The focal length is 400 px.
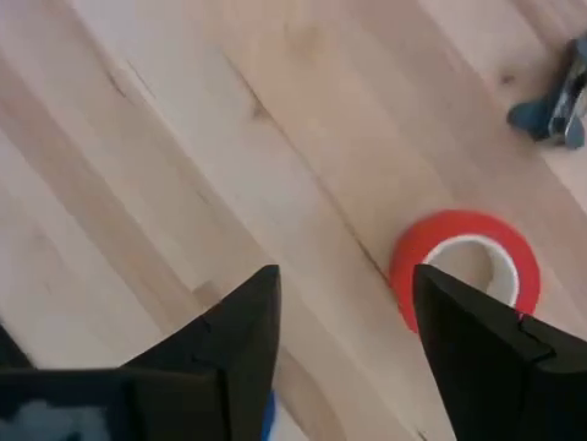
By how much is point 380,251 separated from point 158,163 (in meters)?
0.12

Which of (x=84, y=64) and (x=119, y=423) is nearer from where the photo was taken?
(x=119, y=423)

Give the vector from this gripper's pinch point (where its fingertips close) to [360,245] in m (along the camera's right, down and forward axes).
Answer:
(0.015, -0.006, 0.084)

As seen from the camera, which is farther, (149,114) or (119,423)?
(149,114)

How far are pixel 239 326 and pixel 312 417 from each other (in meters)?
0.16

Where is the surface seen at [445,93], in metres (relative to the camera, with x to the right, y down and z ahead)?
(0.071, -0.059, 0.181)

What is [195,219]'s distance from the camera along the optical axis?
204 millimetres

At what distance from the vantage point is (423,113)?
183mm

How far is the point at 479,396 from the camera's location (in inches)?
2.84

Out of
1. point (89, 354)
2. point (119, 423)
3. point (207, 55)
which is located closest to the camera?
point (119, 423)

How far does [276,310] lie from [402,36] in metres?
0.15

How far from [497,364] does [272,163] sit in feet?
0.48

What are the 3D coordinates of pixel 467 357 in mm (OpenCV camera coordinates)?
(34, 27, 76)

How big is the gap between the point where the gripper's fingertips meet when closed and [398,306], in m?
0.09

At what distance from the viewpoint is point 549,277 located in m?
0.18

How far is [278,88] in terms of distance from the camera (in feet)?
0.63

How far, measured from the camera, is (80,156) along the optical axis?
21.0 centimetres

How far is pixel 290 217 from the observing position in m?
0.20

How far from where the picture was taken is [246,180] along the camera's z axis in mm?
198

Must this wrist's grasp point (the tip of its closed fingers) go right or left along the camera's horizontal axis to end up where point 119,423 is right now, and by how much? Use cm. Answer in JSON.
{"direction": "left", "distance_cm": 3.2}

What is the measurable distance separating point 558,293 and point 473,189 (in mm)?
64

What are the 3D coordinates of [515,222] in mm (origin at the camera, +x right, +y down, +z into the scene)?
(105, 1, 181)

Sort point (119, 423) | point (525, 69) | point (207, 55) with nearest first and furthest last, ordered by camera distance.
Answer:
point (119, 423) < point (525, 69) < point (207, 55)

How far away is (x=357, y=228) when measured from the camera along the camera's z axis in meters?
0.19

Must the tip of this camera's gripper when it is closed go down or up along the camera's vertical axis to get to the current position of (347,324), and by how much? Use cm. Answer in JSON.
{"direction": "down", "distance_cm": 3.4}

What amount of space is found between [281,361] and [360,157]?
0.360 ft

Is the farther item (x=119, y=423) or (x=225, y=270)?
(x=225, y=270)
